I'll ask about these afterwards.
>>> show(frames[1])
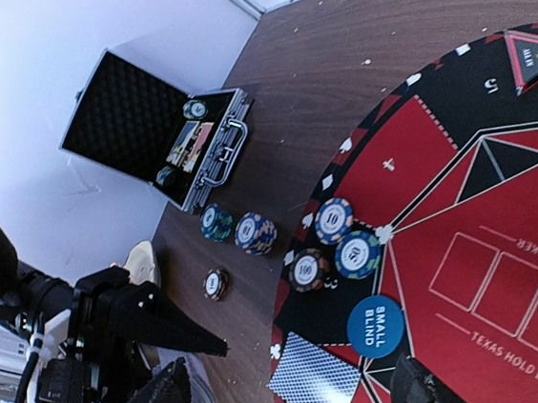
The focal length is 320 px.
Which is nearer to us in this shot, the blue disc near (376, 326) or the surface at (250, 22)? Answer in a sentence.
Of the blue disc near (376, 326) and the surface at (250, 22), nearest the camera position is the blue disc near (376, 326).
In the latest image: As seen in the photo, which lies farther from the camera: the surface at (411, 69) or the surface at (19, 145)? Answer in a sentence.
Between the surface at (411, 69) and the surface at (19, 145), the one lying at greater depth is the surface at (19, 145).
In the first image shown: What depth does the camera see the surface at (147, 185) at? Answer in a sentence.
The distance from the camera to the surface at (147, 185) is 25.8 inches.
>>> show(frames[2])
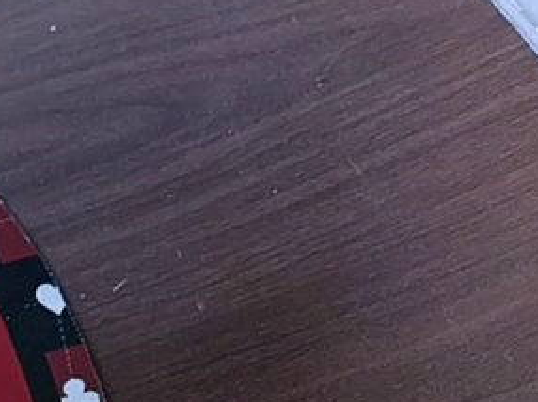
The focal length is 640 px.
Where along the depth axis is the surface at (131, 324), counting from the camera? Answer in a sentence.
By my estimate, the surface at (131, 324) is 9.1 inches from the camera.
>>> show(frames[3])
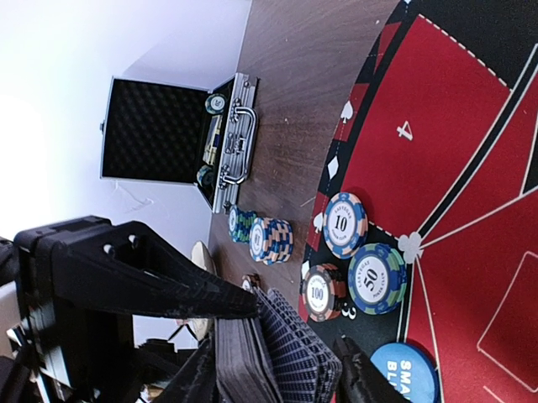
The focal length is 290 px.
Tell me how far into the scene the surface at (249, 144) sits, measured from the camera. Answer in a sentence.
The camera sees the surface at (249, 144) at a depth of 14.4 inches.
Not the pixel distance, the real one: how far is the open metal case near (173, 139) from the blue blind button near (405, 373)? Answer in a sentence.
The segment joining the open metal case near (173, 139) and the blue blind button near (405, 373) has a length of 21.8 inches.
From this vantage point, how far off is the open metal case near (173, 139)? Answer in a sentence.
From where the picture was taken, the open metal case near (173, 139) is about 21.6 inches away.
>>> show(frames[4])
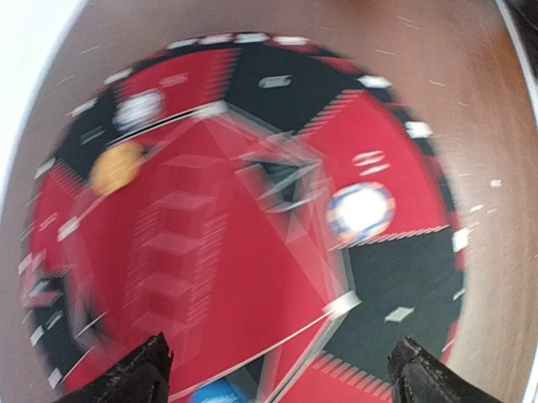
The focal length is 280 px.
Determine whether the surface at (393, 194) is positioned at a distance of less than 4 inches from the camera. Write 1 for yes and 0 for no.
0
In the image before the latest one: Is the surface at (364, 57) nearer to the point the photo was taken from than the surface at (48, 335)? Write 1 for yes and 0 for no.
0
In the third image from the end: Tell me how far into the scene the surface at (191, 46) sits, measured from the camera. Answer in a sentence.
Looking through the camera, the surface at (191, 46) is about 11.8 inches away.
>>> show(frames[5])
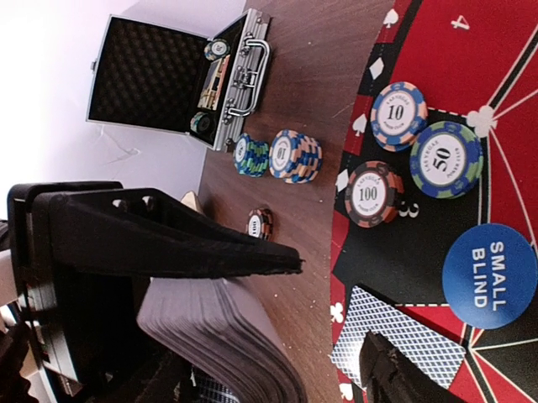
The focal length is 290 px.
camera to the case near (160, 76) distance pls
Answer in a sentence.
The estimated depth of the case near (160, 76) from the camera is 19.0 inches.
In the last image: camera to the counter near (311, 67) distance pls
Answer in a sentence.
In camera coordinates, the counter near (311, 67) has a depth of 9.8 inches.
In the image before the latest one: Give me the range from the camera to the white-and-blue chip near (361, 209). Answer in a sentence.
Along the camera's viewing axis, the white-and-blue chip near (361, 209) is 8.3 inches out.
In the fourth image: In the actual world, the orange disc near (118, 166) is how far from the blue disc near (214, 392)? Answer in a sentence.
The 3D distance between the orange disc near (118, 166) and the blue disc near (214, 392) comes to 9.2 inches.
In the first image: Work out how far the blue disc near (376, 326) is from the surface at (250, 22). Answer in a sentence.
The direct distance between the blue disc near (376, 326) and the surface at (250, 22) works out to 27.6 inches.
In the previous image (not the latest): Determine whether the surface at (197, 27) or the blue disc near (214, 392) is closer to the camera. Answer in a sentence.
Checking the surface at (197, 27) against the blue disc near (214, 392), the one with less depth is the blue disc near (214, 392).
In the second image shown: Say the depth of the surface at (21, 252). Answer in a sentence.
The camera is separated from the surface at (21, 252) by 9.6 inches.
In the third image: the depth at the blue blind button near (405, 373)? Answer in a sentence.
The blue blind button near (405, 373) sits 4.5 inches from the camera.
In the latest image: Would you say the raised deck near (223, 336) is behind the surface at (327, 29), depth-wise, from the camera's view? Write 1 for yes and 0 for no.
0
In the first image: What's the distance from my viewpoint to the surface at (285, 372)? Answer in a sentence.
From where the picture was taken, the surface at (285, 372) is about 10.6 inches away.
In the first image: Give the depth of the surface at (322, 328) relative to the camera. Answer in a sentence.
Relative to the camera, the surface at (322, 328) sits at a depth of 10.3 inches.
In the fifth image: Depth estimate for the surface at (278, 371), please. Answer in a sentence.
The range from the camera to the surface at (278, 371) is 2.2 inches.
